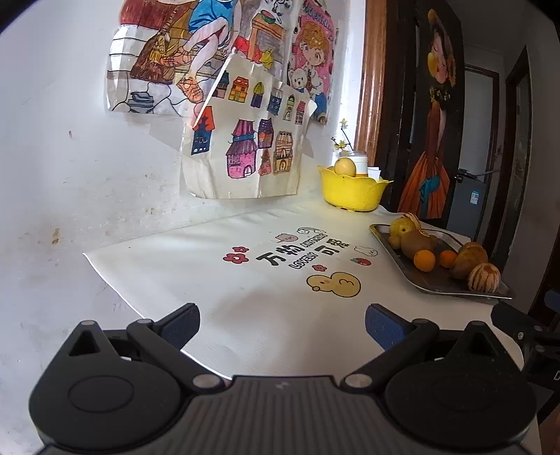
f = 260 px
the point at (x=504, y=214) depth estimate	176.9 cm.
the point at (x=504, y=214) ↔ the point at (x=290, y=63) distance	244.0 cm.
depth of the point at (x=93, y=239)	27.3 cm.
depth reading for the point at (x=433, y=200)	126.7 cm.
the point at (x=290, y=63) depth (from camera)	50.1 cm.
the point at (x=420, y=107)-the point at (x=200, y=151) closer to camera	The point at (x=200, y=151).
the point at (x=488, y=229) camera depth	193.4 cm.
